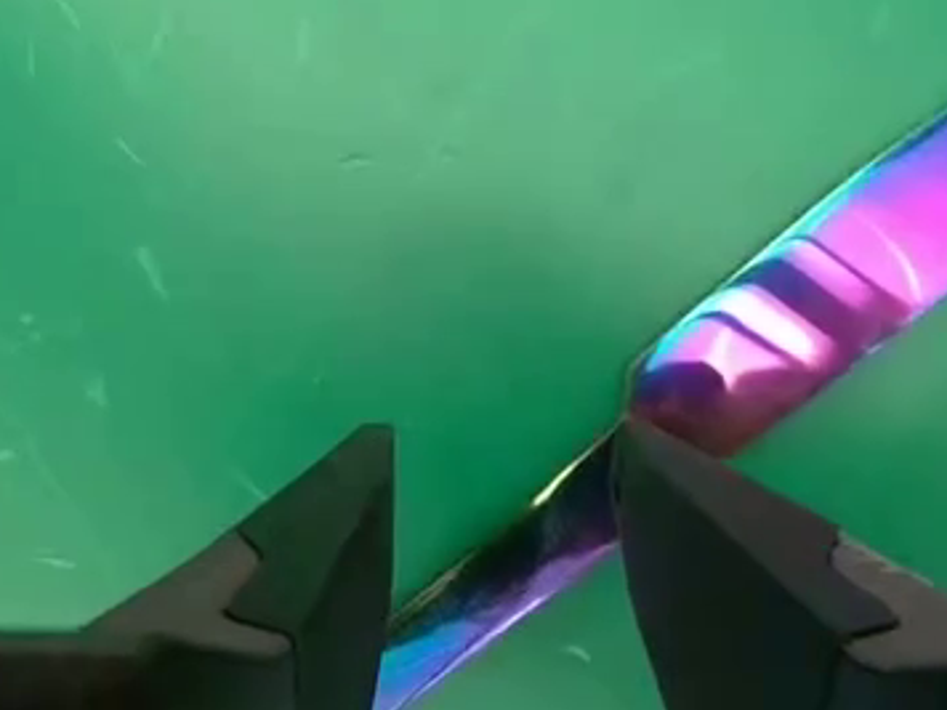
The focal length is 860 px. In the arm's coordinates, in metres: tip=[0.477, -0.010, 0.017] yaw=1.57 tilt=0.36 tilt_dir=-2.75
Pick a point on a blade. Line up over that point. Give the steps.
Blade: at (716, 365)
Spot straight below the gripper: (517, 429)
Error right in the image ≈ 0.027 m
Error up in the image ≈ 0.009 m
Image right, in the arm's axes = (cos(yaw), sin(yaw)) = (cos(1.57), sin(1.57)) = (0.001, 1.000)
Image up, in the arm's axes = (-sin(yaw), cos(yaw)) = (-1.000, 0.001)
Move = error right * image right + error up * image up = 0.027 * (0.001, 1.000) + 0.009 * (-1.000, 0.001) = (-0.009, 0.027) m
Target = tip + move = (0.477, -0.010) + (-0.009, 0.027) = (0.468, 0.017) m
Distance to move = sqrt((-0.009)^2 + 0.027^2) = 0.028 m
Lined up before the move (within 0.02 m)? 0.028 >= 0.02, so no
